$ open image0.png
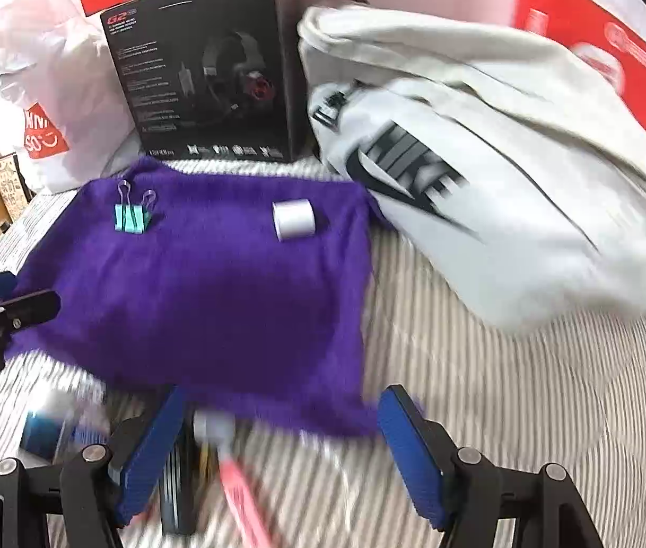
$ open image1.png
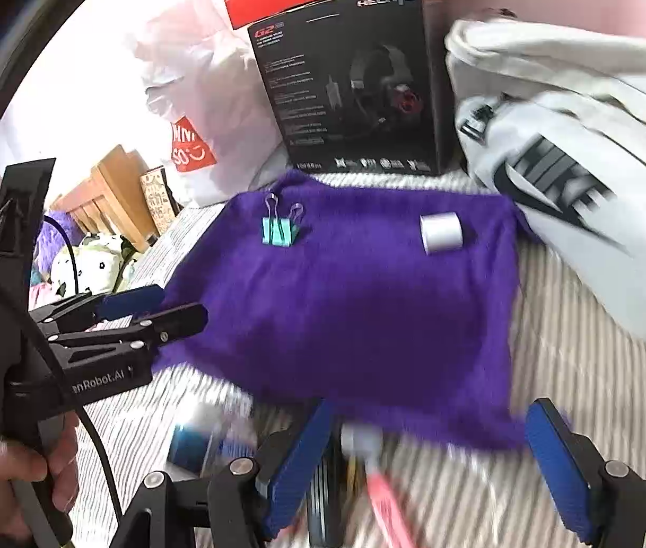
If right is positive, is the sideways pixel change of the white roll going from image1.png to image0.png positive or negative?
Negative.
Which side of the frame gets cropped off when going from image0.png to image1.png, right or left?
Right.
